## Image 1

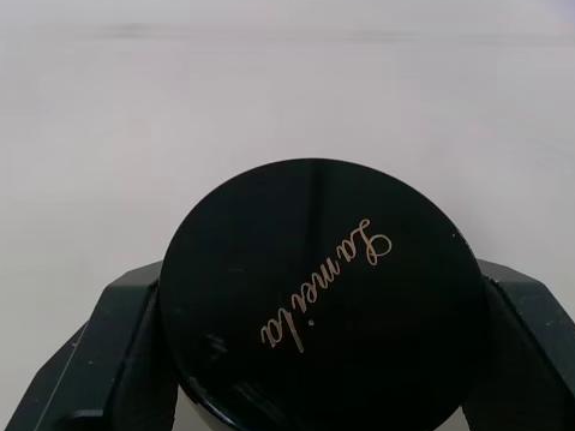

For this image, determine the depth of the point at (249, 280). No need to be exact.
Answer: approx. 3 inches
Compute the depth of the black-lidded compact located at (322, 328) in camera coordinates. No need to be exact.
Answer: approx. 3 inches
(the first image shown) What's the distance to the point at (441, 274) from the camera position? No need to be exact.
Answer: approx. 3 inches
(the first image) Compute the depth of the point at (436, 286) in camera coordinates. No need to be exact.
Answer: approx. 3 inches
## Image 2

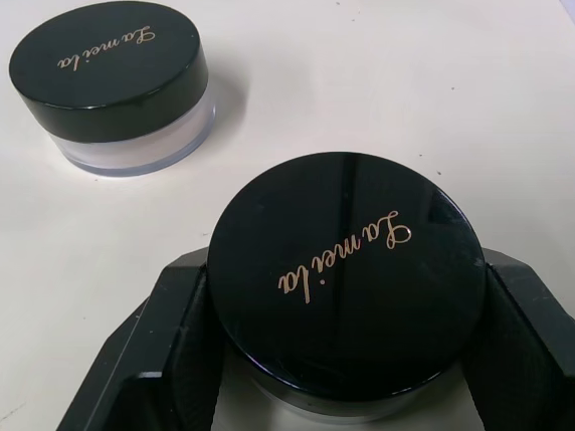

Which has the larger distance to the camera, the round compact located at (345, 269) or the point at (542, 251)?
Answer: the point at (542, 251)
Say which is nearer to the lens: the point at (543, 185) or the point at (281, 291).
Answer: the point at (281, 291)
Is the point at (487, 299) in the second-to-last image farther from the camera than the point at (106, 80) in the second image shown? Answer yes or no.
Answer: no
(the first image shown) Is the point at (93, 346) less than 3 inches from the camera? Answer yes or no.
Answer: yes
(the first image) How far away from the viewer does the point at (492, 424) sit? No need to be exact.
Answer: approx. 3 inches
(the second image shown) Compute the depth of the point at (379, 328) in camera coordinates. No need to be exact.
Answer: approx. 3 inches
